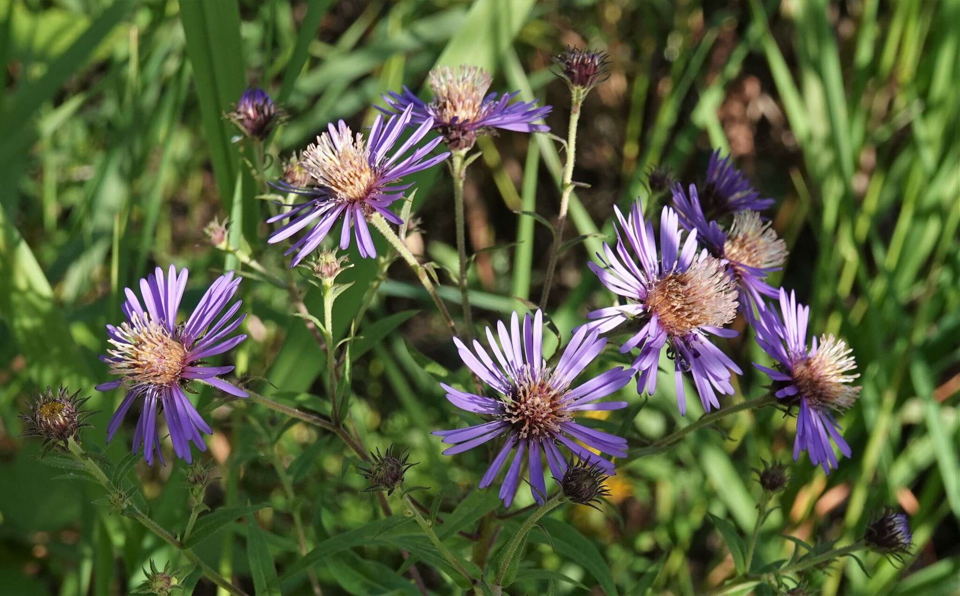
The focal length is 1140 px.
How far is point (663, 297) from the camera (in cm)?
22.2
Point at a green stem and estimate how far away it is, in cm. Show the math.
Location: (566, 189)
Endpoints: (545, 306), (578, 87)
Apparent span = √((578 - 545)² + (306 - 87)²) = 221 px
Actual span ≈ 4.7 cm
Depth = focal length · actual span / apparent span = 1140 · 4.7 / 221 = 24.2 cm
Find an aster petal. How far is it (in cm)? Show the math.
Location: (536, 472)
Endpoints: (533, 440), (538, 503)
Apparent span = √((538 - 533)² + (503 - 440)²) = 63 px
Actual span ≈ 1.2 cm
Depth = focal length · actual span / apparent span = 1140 · 1.2 / 63 = 21.7 cm
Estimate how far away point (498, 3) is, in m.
0.304
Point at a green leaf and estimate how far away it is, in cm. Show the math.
Location: (344, 543)
Endpoints: (281, 576), (408, 517)
Apparent span = √((408 - 281)² + (576 - 517)²) = 140 px
Actual span ≈ 2.9 cm
Depth = focal length · actual span / apparent span = 1140 · 2.9 / 140 = 23.6 cm
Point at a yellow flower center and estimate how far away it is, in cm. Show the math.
Location: (147, 353)
Endpoints: (110, 340), (183, 370)
Apparent span = √((183 - 110)² + (370 - 340)²) = 79 px
Actual span ≈ 1.5 cm
Depth = focal length · actual span / apparent span = 1140 · 1.5 / 79 = 21.6 cm
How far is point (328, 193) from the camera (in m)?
0.231
